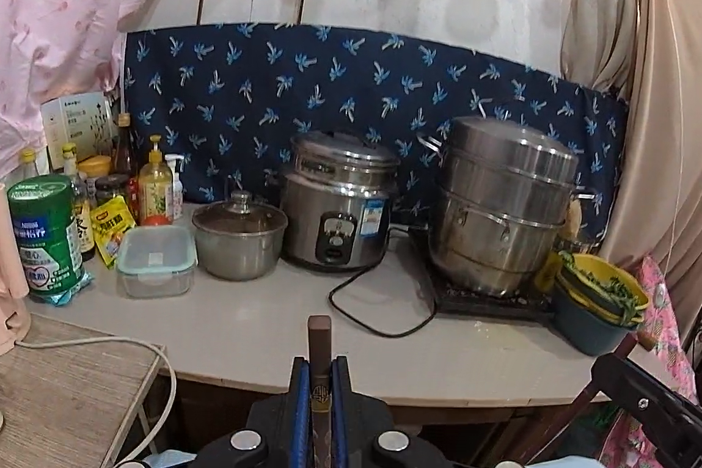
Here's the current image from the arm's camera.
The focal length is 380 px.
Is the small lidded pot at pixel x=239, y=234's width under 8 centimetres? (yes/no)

No.

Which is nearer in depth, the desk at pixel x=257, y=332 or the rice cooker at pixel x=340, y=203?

desk

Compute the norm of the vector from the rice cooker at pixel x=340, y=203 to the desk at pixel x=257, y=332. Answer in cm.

28.3

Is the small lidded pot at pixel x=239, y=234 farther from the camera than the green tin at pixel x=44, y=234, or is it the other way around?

small lidded pot

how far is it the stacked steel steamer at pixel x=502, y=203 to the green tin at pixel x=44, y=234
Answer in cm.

77.1

